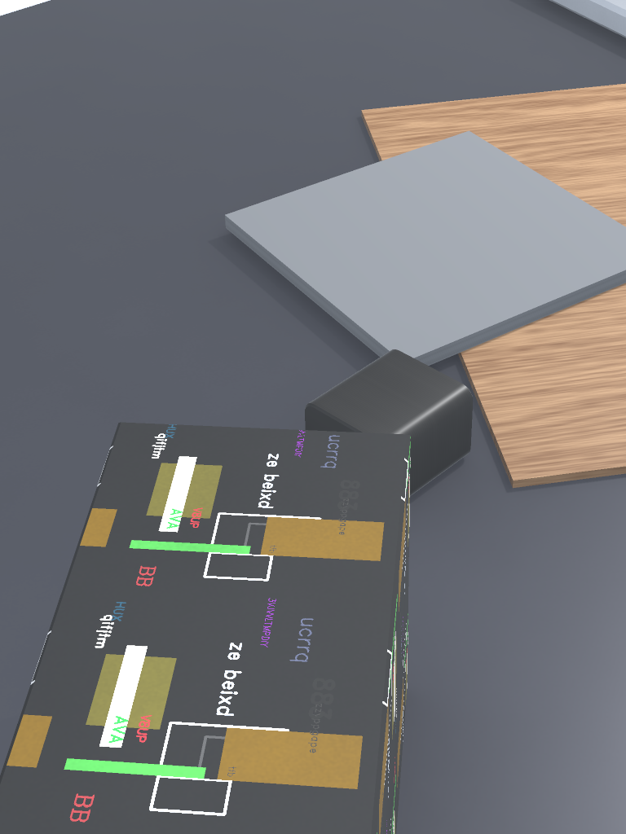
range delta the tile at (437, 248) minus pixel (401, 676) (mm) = 183
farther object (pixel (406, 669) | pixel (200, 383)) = pixel (200, 383)
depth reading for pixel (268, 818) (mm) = 230
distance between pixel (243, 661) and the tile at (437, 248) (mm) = 263
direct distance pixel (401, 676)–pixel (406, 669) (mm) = 31
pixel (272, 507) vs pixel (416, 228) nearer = pixel (272, 507)
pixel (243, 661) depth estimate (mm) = 256
